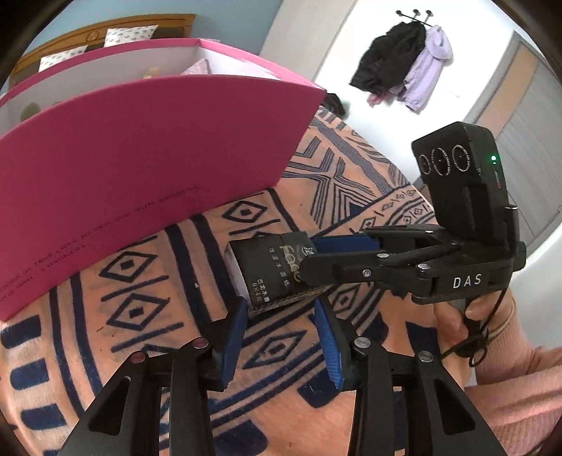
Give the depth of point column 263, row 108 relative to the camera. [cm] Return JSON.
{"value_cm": 11.1}
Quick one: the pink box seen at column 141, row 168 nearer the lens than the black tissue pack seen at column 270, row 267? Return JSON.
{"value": true}
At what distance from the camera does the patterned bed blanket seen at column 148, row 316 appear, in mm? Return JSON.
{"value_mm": 105}
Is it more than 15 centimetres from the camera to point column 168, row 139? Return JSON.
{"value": false}
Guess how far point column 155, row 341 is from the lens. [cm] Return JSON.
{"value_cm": 9.9}
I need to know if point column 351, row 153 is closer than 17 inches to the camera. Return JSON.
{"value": true}
